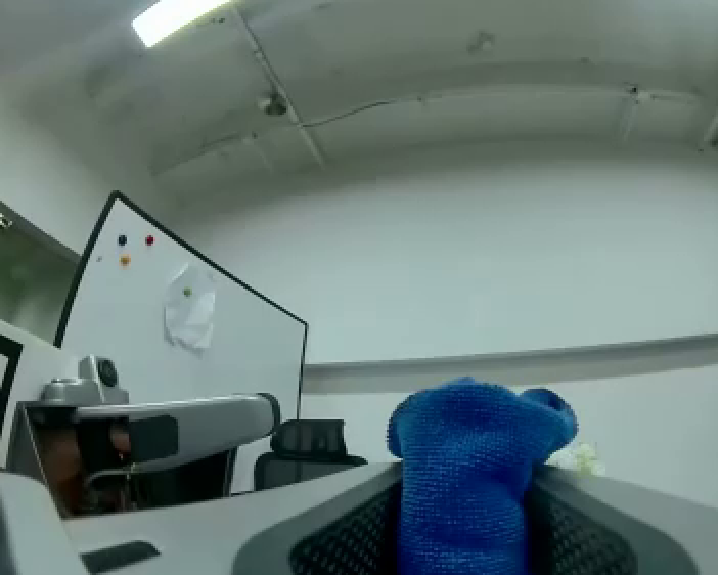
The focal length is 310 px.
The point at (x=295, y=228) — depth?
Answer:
92.7 inches
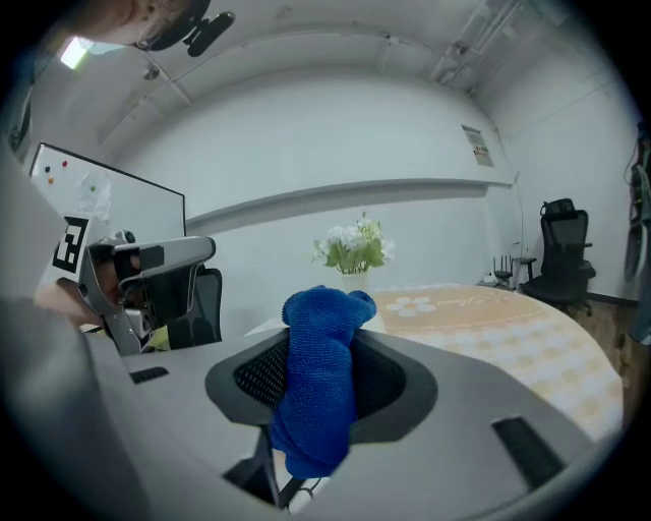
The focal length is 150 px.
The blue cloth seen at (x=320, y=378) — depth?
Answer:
2.9 inches
